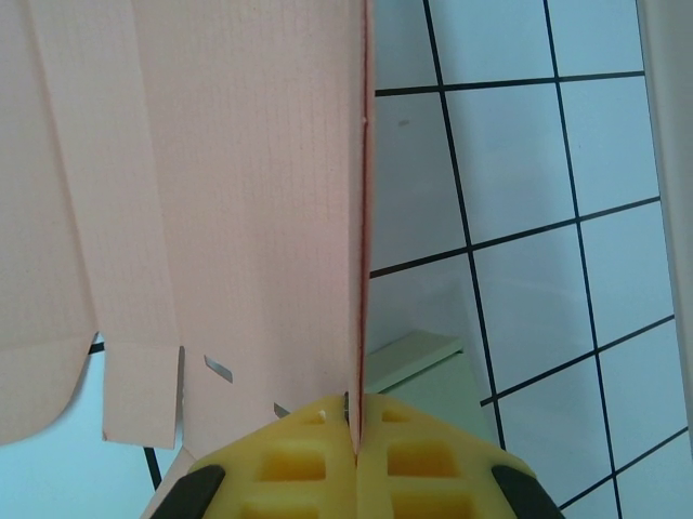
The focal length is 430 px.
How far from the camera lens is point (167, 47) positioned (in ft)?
0.480

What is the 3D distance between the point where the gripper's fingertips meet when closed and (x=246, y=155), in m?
0.086

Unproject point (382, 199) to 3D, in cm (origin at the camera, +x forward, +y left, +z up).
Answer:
(24.3, -2.1, 3.7)

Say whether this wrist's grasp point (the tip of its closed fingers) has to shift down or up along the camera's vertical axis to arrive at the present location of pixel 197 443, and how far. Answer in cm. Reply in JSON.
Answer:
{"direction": "down", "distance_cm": 4.4}

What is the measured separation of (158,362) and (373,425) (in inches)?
5.46

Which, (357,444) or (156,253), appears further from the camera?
(156,253)

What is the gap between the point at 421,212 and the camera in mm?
254

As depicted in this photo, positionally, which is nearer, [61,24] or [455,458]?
[455,458]

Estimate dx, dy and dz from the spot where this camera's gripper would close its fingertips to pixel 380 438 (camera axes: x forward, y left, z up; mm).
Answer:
(-22, -4, 5)

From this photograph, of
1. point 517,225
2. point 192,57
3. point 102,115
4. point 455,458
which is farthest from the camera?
point 517,225

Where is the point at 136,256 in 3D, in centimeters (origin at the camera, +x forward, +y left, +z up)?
(17.4, 8.5, 0.3)

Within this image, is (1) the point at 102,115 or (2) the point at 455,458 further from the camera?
(1) the point at 102,115

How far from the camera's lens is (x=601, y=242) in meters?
0.317

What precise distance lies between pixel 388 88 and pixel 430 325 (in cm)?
14.1

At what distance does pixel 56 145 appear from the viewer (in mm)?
166

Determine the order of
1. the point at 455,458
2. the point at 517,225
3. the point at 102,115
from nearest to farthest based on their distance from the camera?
the point at 455,458 → the point at 102,115 → the point at 517,225

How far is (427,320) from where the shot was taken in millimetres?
257

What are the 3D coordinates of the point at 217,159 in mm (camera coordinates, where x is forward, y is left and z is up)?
(142, 43, 35)

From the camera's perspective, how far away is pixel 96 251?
17.5 centimetres

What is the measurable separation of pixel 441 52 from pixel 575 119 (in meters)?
0.119

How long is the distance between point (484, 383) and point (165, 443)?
0.191m

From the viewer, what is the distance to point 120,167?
0.166 m

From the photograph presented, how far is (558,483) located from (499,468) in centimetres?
30.3

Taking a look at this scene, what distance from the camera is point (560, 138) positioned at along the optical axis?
0.979 ft

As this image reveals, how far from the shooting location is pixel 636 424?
33.6 cm

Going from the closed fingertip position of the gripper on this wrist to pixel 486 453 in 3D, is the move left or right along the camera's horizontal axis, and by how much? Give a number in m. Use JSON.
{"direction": "right", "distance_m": 0.020}

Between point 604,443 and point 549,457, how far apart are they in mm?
58
